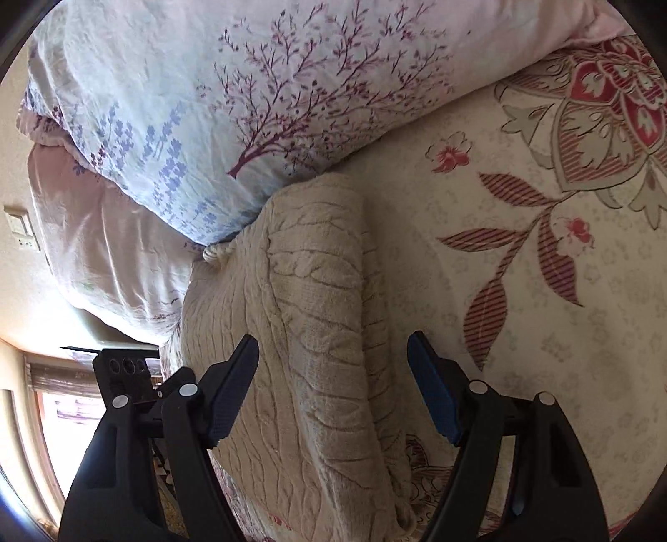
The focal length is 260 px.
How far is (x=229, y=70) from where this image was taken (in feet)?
0.270

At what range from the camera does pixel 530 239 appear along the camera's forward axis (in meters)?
0.082

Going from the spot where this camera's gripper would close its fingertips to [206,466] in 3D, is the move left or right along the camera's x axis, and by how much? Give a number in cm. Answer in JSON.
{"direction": "left", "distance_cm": 3.2}

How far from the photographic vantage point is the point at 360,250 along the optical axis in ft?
0.399

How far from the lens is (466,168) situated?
0.106 meters

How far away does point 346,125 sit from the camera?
11.1cm

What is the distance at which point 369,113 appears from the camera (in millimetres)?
103

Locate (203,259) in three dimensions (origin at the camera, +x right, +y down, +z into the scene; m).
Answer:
(-0.163, -0.014, 0.294)

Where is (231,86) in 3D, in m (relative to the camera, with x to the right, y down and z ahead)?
(-0.047, -0.085, 0.090)

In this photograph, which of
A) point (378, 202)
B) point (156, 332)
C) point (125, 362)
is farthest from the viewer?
point (156, 332)

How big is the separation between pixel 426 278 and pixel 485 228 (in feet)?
0.122

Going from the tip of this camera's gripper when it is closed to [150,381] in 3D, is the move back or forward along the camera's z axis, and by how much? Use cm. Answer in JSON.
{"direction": "forward", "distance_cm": 12.1}

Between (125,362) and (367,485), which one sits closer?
(367,485)

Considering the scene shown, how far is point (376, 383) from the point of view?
0.384 feet

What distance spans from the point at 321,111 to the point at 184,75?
74 mm

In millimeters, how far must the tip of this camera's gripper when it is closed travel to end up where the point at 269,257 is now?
56

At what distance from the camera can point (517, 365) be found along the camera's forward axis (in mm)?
79

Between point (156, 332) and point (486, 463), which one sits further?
point (156, 332)

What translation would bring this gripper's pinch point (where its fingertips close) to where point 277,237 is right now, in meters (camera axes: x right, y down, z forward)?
(-0.030, -0.054, 0.003)

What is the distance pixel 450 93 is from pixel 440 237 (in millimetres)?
72

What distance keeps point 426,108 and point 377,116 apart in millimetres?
26

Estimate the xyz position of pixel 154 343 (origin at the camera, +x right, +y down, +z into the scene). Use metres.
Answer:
(-0.451, 0.184, 0.519)

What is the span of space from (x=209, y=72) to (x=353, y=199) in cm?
9.9

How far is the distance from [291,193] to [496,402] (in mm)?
134

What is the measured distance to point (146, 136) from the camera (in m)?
0.117

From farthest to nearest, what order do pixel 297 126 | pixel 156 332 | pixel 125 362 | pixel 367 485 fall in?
pixel 156 332, pixel 125 362, pixel 297 126, pixel 367 485

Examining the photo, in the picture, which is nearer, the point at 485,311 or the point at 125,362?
the point at 485,311
